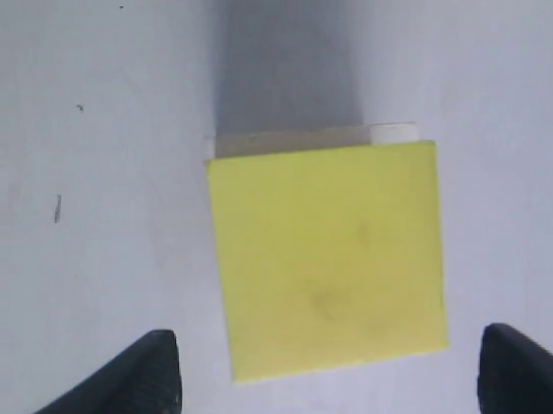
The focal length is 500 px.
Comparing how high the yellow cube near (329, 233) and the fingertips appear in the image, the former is higher.
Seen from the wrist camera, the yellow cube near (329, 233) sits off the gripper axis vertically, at 2.5 centimeters up.
